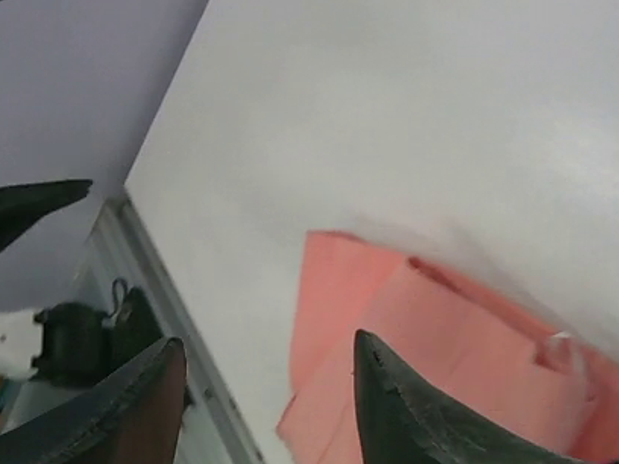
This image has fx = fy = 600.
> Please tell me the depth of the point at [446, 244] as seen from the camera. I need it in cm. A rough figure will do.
44 cm
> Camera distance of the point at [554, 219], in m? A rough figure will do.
0.38 m
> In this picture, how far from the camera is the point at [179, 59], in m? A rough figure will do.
0.83 m
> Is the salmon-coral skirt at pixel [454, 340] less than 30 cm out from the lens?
no
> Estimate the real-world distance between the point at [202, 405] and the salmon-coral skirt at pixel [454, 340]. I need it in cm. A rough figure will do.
33 cm
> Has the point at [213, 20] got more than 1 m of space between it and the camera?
no
